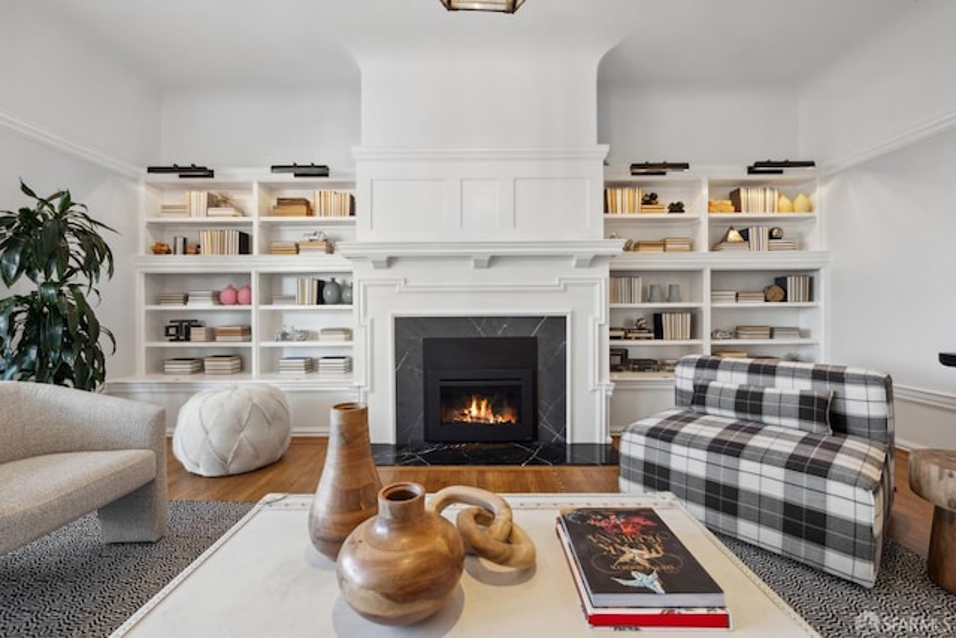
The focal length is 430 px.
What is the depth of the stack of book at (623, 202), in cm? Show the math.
Endpoints: (604, 200), (642, 200)
Physical span ≈ 30.8 cm
Span in the image = 642 - 604 = 38 px
Distance from the camera = focal length * physical span / span in the image = 430 * 30.8 / 38 = 348.5 cm
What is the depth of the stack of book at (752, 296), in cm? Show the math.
Endpoints: (735, 296), (765, 296)
Physical span ≈ 24.3 cm
Span in the image = 765 - 735 = 30 px
Distance from the camera = focal length * physical span / span in the image = 430 * 24.3 / 30 = 348.3 cm
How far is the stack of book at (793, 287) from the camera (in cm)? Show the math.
Endpoints: (774, 284), (813, 284)
Physical span ≈ 32.0 cm
Span in the image = 813 - 774 = 39 px
Distance from the camera = focal length * physical span / span in the image = 430 * 32.0 / 39 = 352.8 cm
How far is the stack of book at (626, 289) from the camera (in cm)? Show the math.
Endpoints: (609, 289), (643, 289)
Physical span ≈ 27.9 cm
Span in the image = 643 - 609 = 34 px
Distance from the camera = focal length * physical span / span in the image = 430 * 27.9 / 34 = 352.9 cm
